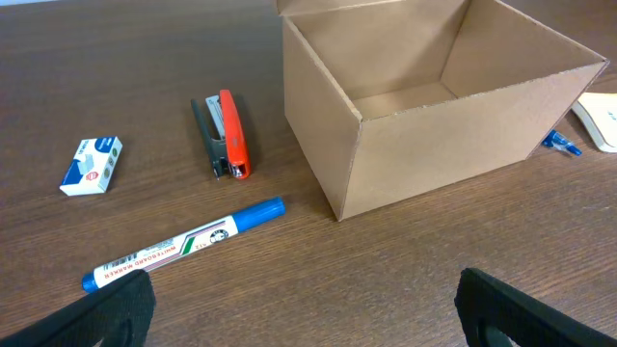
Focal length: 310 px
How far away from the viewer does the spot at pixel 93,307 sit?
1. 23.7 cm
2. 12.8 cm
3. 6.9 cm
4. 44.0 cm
3.
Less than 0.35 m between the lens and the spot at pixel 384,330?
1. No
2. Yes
2.
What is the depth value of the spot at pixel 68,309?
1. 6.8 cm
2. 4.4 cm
1.
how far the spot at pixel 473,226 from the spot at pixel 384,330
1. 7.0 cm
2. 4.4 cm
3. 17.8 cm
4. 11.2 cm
4.
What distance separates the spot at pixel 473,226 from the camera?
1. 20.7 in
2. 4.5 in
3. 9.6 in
3.
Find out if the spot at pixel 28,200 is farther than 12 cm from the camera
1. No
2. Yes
2.
